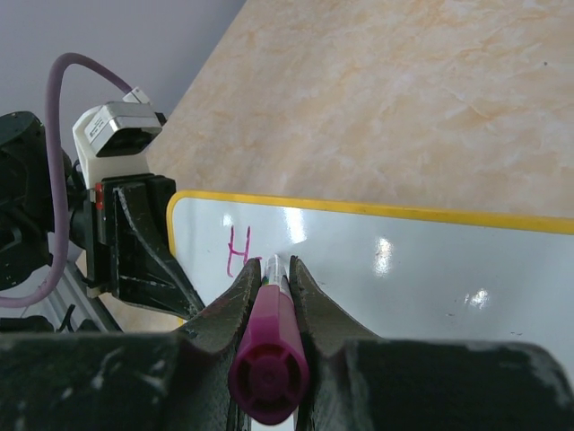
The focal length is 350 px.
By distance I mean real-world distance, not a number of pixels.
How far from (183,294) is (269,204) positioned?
0.111 metres

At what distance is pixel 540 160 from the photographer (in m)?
0.317

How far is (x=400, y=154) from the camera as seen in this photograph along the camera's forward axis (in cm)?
39.7

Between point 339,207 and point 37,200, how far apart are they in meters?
0.259

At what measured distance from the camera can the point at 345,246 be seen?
0.193 m

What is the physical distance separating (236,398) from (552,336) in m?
0.138

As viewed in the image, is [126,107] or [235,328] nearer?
[235,328]

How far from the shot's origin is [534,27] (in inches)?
14.66

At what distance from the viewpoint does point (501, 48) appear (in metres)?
0.383

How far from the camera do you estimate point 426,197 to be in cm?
35.9

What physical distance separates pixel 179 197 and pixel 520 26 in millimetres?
407

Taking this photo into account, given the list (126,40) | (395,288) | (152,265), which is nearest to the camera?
(395,288)

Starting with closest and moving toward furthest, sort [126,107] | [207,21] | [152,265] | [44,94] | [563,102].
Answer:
[126,107], [152,265], [563,102], [44,94], [207,21]

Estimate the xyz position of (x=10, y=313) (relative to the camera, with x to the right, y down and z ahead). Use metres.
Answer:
(-0.534, 0.184, 0.670)

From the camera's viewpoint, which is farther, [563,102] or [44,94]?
[44,94]

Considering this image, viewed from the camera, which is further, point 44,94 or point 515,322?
point 44,94

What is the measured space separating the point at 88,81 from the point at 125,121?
1.632 feet

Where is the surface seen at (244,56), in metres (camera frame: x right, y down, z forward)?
(-0.080, -0.306, 0.659)

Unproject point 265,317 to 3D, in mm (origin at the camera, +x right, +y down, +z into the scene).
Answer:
(-5, 22, 79)

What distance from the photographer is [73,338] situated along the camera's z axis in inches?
1.47

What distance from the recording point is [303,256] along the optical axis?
212 millimetres

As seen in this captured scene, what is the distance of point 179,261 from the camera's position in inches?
10.96

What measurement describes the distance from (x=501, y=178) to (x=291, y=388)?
13.23 inches
